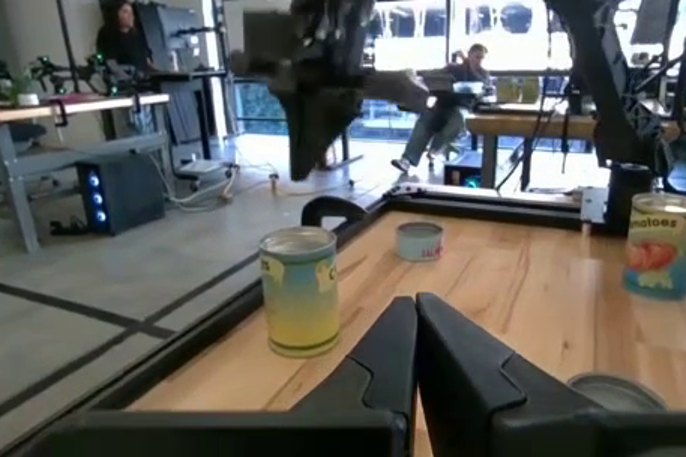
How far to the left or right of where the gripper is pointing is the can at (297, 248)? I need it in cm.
Left: 7.0 cm.
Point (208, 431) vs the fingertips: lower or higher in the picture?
Lower.
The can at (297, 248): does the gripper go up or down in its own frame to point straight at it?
Down.
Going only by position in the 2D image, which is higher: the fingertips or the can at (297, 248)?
The can at (297, 248).
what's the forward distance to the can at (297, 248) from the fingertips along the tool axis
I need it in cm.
28.1 cm.
